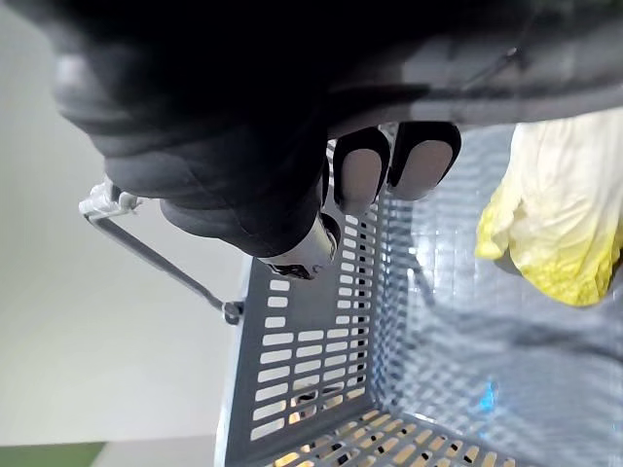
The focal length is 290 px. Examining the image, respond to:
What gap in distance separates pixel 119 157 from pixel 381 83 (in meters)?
0.05

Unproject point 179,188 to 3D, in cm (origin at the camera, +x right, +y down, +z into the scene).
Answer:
(-2.4, -1.1, 5.7)

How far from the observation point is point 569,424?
0.689 feet

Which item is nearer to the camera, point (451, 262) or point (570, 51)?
point (570, 51)

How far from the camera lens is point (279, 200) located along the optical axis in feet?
0.22

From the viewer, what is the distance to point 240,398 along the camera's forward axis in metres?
0.21

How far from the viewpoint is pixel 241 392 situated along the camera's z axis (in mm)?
208

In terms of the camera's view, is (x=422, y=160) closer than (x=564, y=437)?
Yes

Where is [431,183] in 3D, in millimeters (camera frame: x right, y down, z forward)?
(43, -21, 99)

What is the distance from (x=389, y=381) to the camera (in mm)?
298

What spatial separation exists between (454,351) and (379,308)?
79 mm

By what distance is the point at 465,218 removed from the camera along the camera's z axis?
10.94 inches

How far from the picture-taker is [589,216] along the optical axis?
7.13 inches

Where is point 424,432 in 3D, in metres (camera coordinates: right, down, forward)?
(0.109, 0.169, 0.263)

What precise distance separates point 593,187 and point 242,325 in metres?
0.24

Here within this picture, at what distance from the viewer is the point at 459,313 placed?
10.71 inches

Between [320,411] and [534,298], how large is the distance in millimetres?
202

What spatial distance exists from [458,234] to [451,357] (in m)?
0.12

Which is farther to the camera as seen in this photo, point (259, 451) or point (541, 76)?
point (259, 451)

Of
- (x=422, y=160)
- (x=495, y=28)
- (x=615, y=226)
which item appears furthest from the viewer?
(x=615, y=226)

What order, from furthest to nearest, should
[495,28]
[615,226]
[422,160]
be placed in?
[615,226]
[422,160]
[495,28]

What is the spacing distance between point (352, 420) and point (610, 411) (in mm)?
192

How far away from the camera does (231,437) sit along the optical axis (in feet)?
0.66
